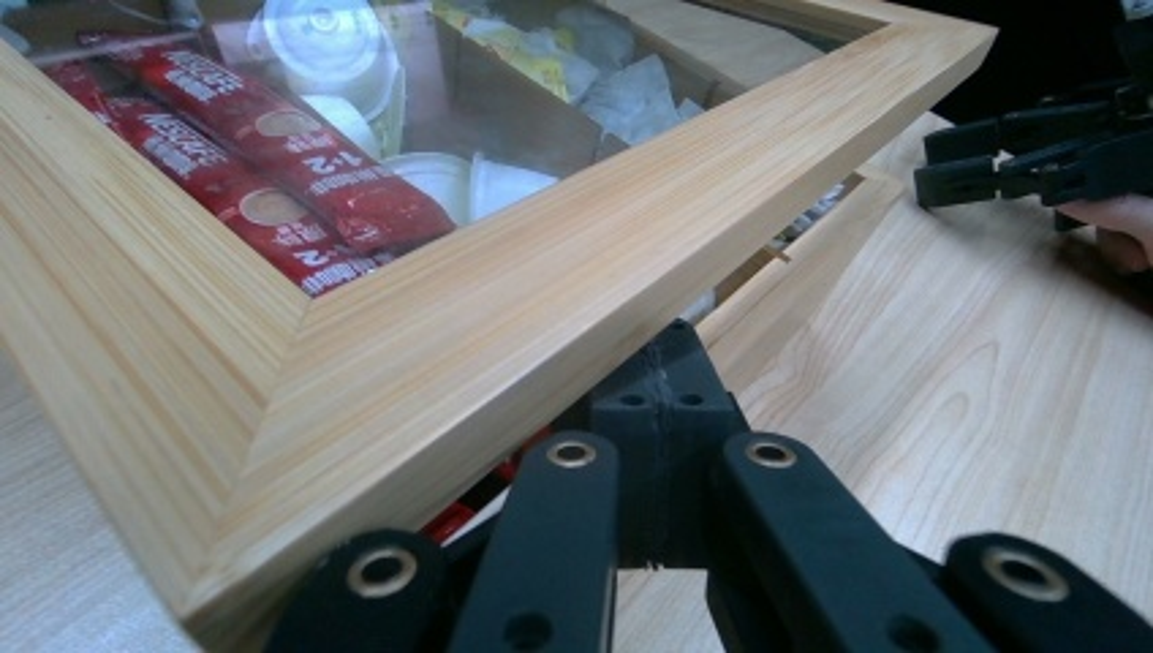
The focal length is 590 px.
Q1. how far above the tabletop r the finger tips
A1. 85 millimeters

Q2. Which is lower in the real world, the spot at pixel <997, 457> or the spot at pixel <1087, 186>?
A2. the spot at pixel <997, 457>

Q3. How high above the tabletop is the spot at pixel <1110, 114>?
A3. 72 millimeters

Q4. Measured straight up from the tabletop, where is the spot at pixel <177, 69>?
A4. 72 millimeters

